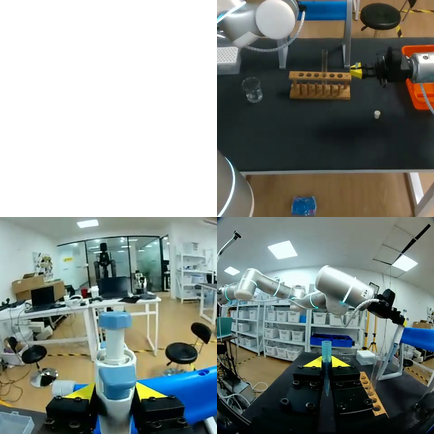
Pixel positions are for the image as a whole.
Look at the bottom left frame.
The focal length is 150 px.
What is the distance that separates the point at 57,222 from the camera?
10.461 ft

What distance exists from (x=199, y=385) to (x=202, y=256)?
4.830 m

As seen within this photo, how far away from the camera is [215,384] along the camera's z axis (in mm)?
120

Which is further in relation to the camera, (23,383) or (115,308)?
(115,308)

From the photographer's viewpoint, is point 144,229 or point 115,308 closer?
point 115,308

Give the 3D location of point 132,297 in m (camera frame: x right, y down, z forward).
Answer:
(0.280, -0.331, 1.722)

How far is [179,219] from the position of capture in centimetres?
316.7

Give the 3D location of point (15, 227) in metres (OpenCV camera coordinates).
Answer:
(-2.129, -2.222, 2.320)

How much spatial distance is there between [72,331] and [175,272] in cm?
348.6

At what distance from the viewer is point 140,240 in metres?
4.847

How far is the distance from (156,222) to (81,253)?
2910 millimetres

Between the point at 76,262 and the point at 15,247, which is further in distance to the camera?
the point at 76,262

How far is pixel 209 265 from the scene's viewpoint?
3620 millimetres

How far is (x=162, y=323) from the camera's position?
277.4 cm

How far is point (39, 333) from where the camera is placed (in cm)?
257.5

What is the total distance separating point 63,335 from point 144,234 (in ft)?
15.035

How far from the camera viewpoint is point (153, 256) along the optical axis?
5.050 m
